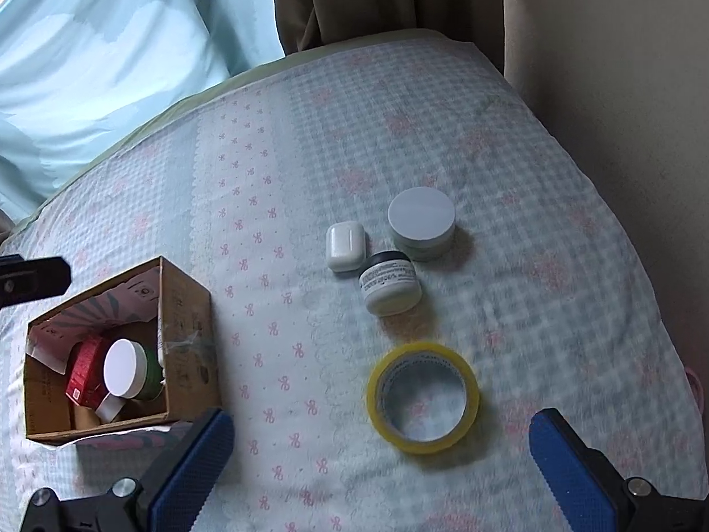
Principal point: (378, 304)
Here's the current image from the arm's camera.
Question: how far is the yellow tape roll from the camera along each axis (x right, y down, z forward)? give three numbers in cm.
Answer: [1.5, 5.2, 30.7]

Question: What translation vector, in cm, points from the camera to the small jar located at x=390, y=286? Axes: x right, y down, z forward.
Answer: [1.0, -2.2, 30.5]

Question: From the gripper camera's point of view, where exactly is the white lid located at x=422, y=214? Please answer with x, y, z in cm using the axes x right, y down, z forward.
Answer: [4.2, -9.6, 33.4]

